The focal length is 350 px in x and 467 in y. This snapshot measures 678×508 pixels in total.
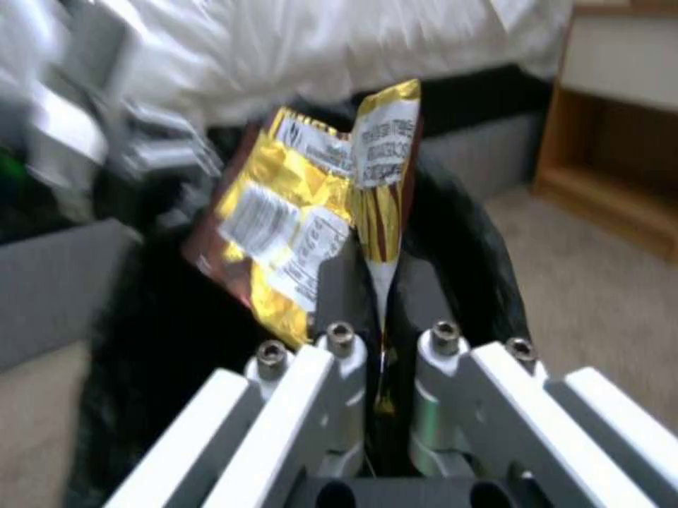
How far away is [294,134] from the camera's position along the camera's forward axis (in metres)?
0.193

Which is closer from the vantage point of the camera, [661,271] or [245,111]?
[245,111]

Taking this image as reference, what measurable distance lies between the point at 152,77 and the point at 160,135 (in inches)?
15.28

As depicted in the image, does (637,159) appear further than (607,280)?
Yes

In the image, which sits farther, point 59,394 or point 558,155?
point 558,155

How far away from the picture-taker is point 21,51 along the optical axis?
1.551 ft

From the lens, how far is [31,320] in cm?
63.0

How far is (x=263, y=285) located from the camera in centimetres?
16.3

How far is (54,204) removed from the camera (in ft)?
0.669

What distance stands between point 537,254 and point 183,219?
0.899 m

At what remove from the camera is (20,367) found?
0.643 m

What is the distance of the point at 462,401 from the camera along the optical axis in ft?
0.269

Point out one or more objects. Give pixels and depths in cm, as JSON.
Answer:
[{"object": "gold wrapper", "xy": [318, 212], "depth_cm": 17.0}]

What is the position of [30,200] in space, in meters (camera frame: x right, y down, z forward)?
(-0.179, -0.024, 0.198)

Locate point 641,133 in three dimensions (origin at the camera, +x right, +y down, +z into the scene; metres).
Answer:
(0.974, -0.297, 1.108)

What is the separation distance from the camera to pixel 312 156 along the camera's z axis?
18.5cm

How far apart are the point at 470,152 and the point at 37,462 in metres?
1.082

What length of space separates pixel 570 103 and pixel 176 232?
1.242 m
